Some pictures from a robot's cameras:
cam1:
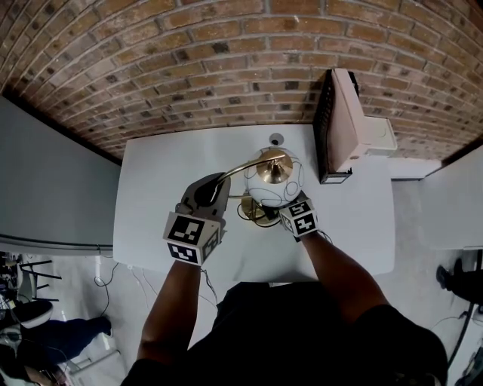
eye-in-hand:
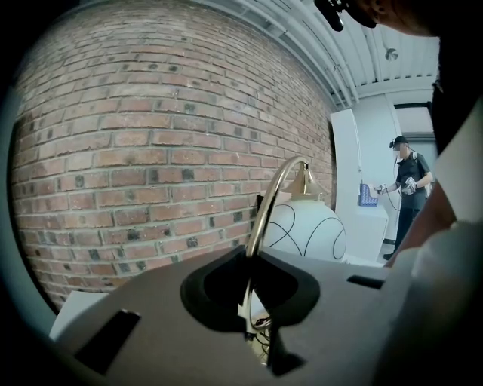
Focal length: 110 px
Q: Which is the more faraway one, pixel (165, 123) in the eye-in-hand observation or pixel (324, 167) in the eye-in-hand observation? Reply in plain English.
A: Probably pixel (324, 167) in the eye-in-hand observation.
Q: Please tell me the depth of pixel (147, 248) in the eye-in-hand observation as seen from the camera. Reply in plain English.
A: 0.277 m.
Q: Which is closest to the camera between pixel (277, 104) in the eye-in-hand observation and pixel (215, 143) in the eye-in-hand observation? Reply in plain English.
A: Pretty sure it's pixel (215, 143) in the eye-in-hand observation.
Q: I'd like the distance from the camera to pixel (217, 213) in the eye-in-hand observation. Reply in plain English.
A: Estimated at 0.408 m.
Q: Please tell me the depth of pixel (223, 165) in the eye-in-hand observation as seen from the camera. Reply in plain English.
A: About 0.412 m.
